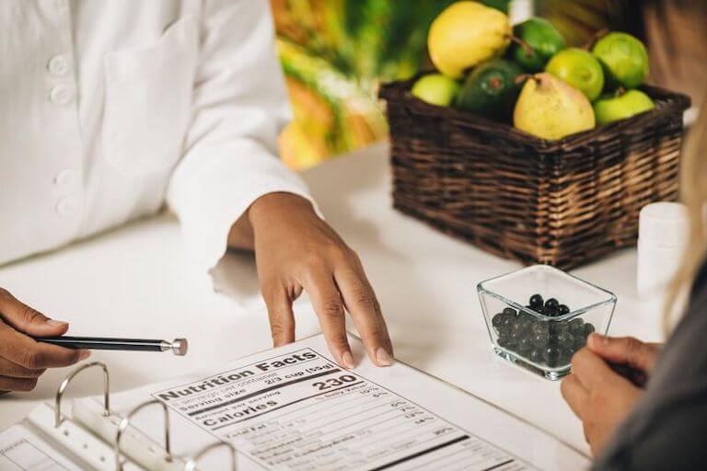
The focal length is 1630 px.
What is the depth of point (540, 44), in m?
1.509
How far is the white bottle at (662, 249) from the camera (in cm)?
137.3
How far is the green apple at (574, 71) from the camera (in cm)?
145.3
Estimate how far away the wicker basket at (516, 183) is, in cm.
145.5
